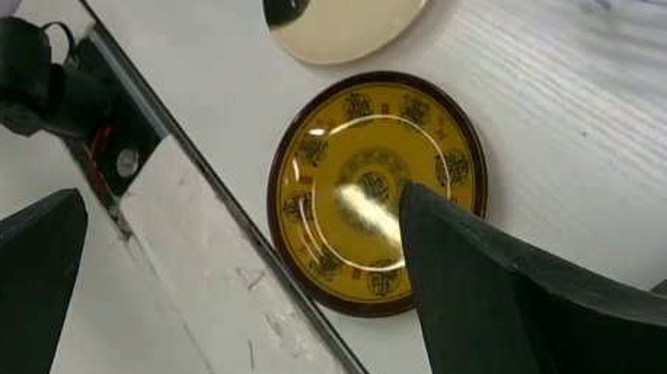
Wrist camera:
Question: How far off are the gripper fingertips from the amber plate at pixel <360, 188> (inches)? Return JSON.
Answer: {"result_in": 9.2}

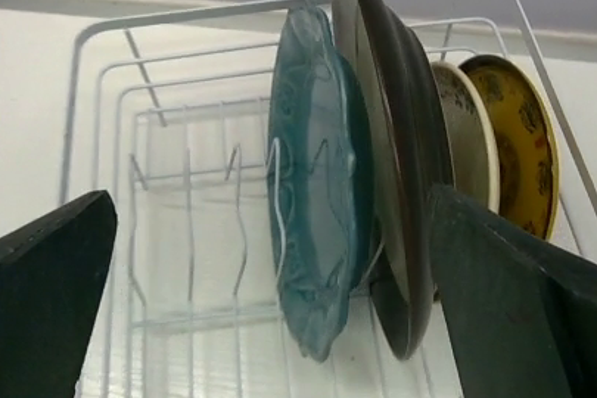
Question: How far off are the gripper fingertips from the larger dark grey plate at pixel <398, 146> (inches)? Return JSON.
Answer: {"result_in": 3.7}

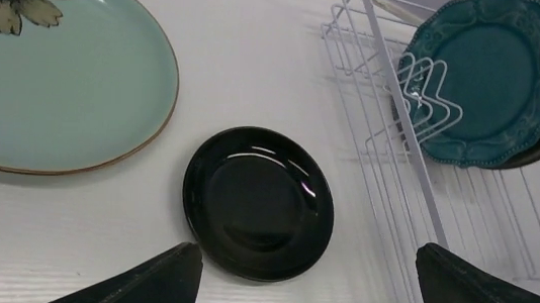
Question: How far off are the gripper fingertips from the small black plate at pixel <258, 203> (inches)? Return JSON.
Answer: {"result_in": 9.1}

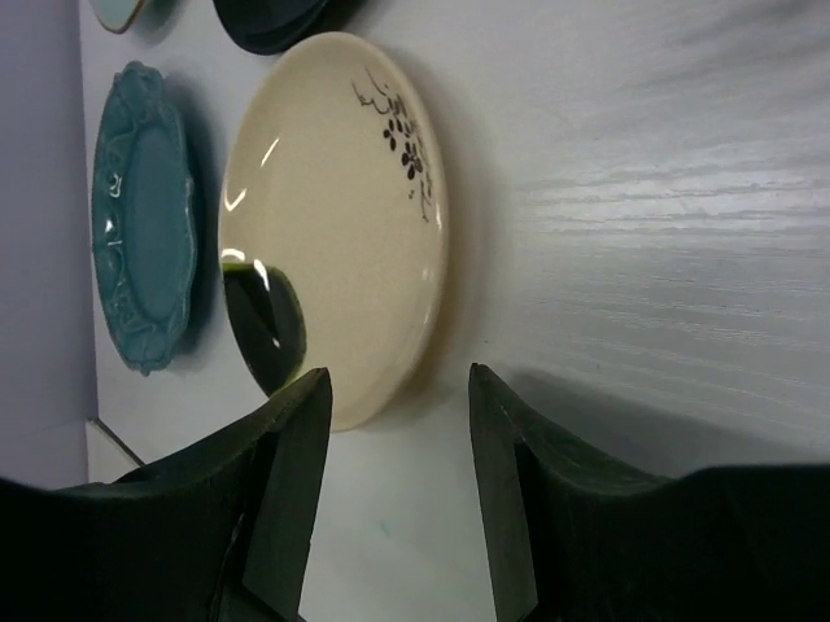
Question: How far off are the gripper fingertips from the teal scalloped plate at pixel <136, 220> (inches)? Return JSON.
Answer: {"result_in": 12.7}

